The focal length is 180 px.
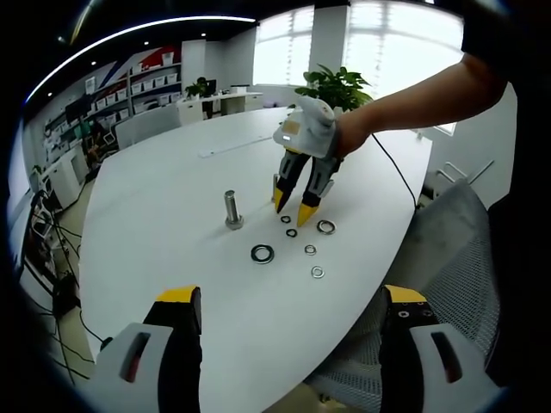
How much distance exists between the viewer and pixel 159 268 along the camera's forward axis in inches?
8.80

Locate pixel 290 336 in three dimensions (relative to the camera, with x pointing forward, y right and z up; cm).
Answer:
(17.6, 0.6, -14.7)

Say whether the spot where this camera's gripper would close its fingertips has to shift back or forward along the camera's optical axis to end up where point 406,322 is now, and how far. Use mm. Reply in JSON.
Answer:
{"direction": "back", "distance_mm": 55}

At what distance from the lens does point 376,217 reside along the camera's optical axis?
1.153 ft

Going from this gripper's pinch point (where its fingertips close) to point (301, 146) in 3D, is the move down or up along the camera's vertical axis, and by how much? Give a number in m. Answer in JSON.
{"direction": "up", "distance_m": 0.136}

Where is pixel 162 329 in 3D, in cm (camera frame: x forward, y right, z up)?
(5.7, -5.8, -5.6)

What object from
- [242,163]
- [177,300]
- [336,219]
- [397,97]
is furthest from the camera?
[242,163]

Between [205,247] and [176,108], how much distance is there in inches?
39.68

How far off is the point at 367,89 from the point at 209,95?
252.4cm

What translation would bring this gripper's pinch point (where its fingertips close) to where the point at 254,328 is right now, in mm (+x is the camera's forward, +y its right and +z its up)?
(65, -40, -80)

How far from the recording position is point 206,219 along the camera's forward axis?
0.31 m

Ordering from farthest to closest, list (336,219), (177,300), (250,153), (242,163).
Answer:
1. (250,153)
2. (242,163)
3. (336,219)
4. (177,300)

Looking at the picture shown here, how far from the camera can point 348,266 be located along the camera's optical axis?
0.847 ft

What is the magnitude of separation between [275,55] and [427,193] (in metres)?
3.75

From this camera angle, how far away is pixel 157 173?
1.451 ft

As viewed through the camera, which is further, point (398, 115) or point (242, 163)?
point (242, 163)

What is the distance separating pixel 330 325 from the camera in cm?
18.7

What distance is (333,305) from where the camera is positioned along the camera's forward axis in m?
0.21

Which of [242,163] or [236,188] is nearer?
[236,188]

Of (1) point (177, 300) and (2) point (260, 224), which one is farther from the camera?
(2) point (260, 224)

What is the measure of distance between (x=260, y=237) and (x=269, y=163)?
280 mm

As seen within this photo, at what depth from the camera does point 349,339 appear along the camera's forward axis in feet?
0.56

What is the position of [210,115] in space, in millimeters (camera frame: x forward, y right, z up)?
(2824, -1370, 1747)

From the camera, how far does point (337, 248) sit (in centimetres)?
28.5

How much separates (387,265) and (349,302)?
10.1 centimetres

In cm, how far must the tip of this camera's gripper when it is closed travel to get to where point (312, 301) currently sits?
11.9

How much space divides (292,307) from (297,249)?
95 mm
